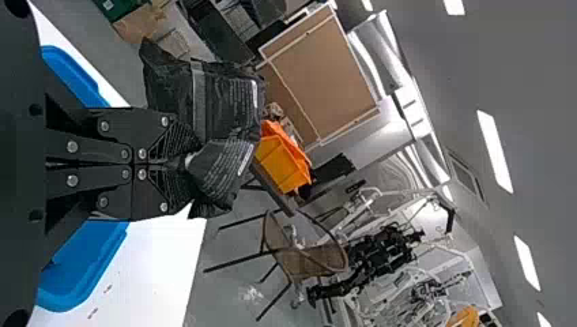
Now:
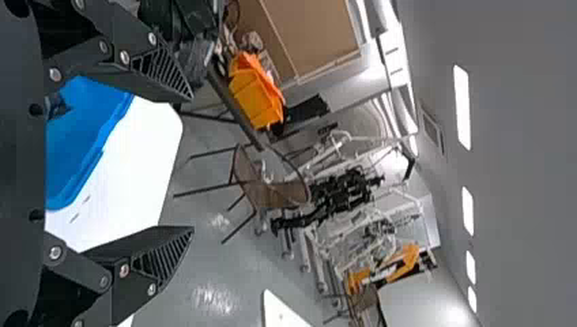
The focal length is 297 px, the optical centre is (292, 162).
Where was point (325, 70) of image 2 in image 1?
[346, 129]
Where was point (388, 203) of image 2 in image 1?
[432, 261]
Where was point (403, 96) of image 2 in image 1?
[428, 145]
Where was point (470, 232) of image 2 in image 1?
[535, 287]
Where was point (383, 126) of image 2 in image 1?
[411, 178]
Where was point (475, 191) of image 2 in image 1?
[530, 240]
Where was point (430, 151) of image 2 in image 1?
[468, 199]
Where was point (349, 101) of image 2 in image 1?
[373, 157]
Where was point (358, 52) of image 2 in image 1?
[376, 109]
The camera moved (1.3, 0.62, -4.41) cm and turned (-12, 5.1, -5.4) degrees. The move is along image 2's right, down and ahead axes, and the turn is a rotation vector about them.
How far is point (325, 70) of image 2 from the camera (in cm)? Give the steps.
Same point in image 1: (346, 129)
Lens distortion: small
With the camera's turn undone = (346, 129) rotated by (12, -5.1, 5.4) degrees = (327, 69)
Parallax in x = 327 − 325 = 2 px, too small to triangulate
Depth ≈ 393.6 cm
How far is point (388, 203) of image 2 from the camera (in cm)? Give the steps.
Same point in image 1: (432, 261)
Lens distortion: small
With the camera's turn undone = (432, 261) rotated by (12, -5.1, 5.4) degrees = (389, 204)
Parallax in x = 389 − 388 = 1 px, too small to triangulate
Depth ≈ 596.2 cm
